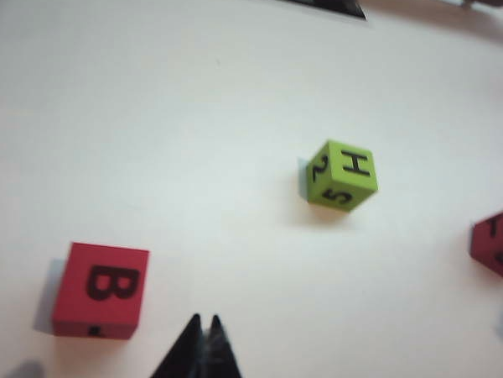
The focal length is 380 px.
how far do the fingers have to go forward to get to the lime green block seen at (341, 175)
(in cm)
25.7cm
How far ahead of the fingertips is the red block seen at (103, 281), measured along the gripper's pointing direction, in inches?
4.5in
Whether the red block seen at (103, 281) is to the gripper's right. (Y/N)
N
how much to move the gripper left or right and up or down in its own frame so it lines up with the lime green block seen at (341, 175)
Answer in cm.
right 10.2cm, then down 9.7cm
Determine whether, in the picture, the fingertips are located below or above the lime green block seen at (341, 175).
below
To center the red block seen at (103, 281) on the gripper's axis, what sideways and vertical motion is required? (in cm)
left 8.0cm, then down 9.6cm
